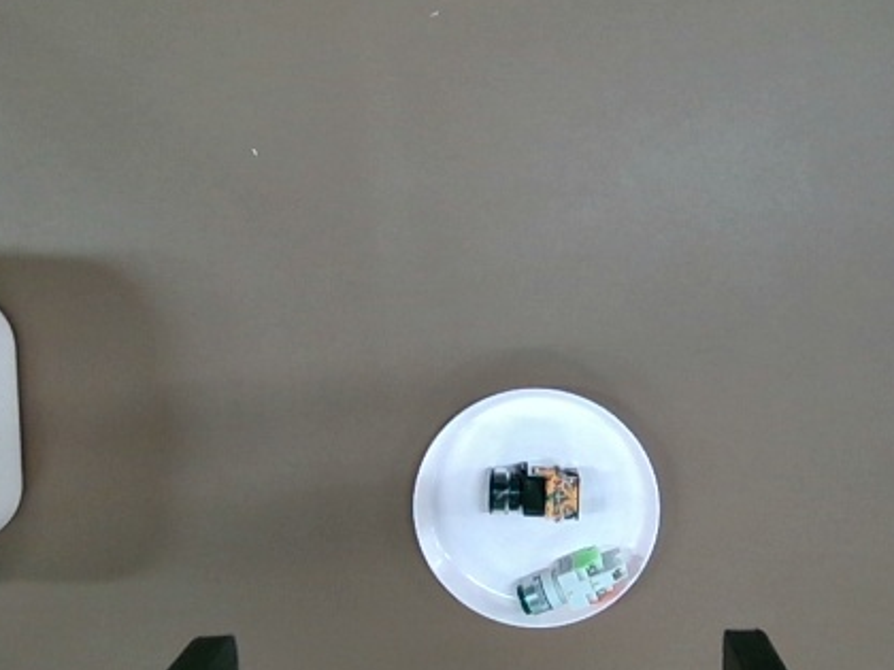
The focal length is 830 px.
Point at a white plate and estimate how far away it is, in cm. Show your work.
Location: (479, 549)
Edge pixels: (414, 508), (658, 508)
Span in the image = 658 - 414 = 244 px
Physical span: about 18.4 cm
Depth = focal length * physical span / span in the image = 830 * 18.4 / 244 = 62.6 cm
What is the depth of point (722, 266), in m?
0.609
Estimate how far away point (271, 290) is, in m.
0.621
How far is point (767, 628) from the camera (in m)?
0.637
